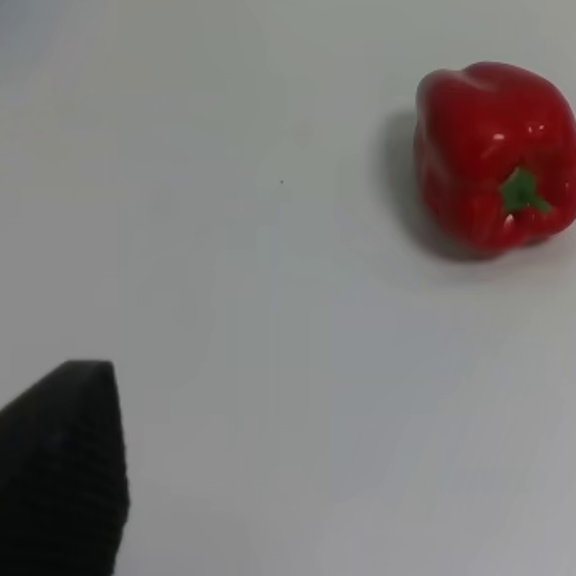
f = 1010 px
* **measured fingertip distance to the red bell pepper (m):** 0.313
